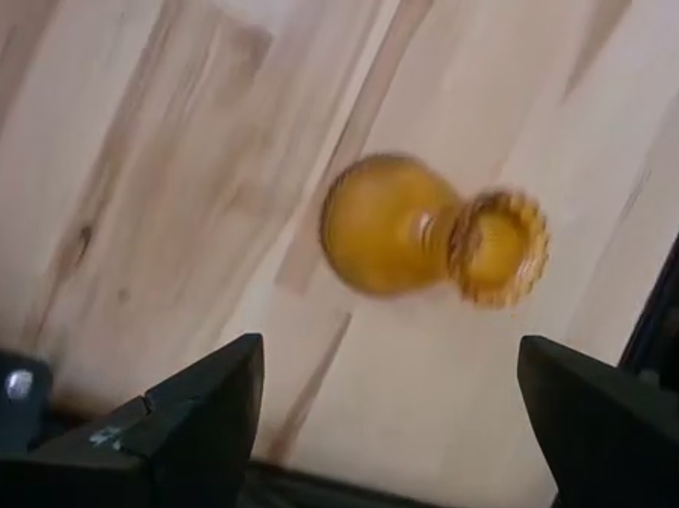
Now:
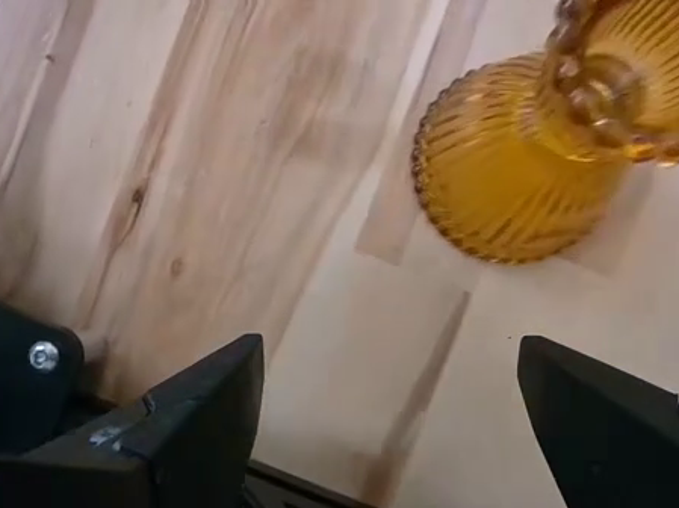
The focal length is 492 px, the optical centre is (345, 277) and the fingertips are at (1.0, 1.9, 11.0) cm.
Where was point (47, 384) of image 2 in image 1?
[20, 404]
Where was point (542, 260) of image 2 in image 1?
[401, 296]
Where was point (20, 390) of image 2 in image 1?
out of view
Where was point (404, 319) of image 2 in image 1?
[305, 334]
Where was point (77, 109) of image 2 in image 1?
[20, 147]
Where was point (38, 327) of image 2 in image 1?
[11, 358]
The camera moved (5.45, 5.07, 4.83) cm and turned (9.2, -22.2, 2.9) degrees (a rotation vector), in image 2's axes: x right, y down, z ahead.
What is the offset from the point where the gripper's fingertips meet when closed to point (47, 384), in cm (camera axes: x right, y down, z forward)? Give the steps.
In image 1: (20, 404)
Lens distortion: small
Corrected for the turn = (20, 404) rotated by (-9.2, 22.2, -2.9) degrees = (245, 477)
Disparity in x = 245 − 47 = 198 px
Pixels from centre = 245 − 345 = -100 px
Depth = (focal length × move right − pixels from centre × move ahead) ÷ disparity = (492 × 5.45 − (-100) × 4.83) ÷ 198 = (2681.4 − (-483)) ÷ 198 = 3164.4 ÷ 198 = 16.0 cm
Right of the camera = (x − centre x) × depth ÷ focal length = (47 − 345) × 16.0 ÷ 492 = -9.7 cm
Down from the camera = (y − centre y) × depth ÷ focal length = (384 − 277) × 16.0 ÷ 492 = 3.5 cm
From the fingertips = (right, down, depth) − fingertips = (-9.7, 3.5, 16.0) − (1.0, 1.9, 11.0) = (-10.7, 1.6, 5.0) cm
Between the fingers? no
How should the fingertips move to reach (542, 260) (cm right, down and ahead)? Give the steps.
In image 1: (401, 296)
Lens distortion: small
Corrected for the turn = (401, 296) rotated by (-9.2, 22.2, -2.9) degrees = (622, 377)
Disparity in y = 377 − 260 = 117 px
Pixels from centre = 377 − 277 = 100 px
Depth = (focal length × move down − pixels from centre × move ahead) ÷ disparity = (492 × 5.07 − 100 × 4.83) ÷ 117 = (2494.44 − 483) ÷ 117 = 2011.44 ÷ 117 = 17.2 cm
Right of the camera = (x − centre x) × depth ÷ focal length = (542 − 345) × 17.2 ÷ 492 = 6.9 cm
Down from the camera = (y − centre y) × depth ÷ focal length = (260 − 277) × 17.2 ÷ 492 = -0.6 cm
From the fingertips = (right, down, depth) − fingertips = (6.9, -0.6, 17.2) − (1.0, 1.9, 11.0) = (5.9, -2.5, 6.2) cm
Between the fingers? no
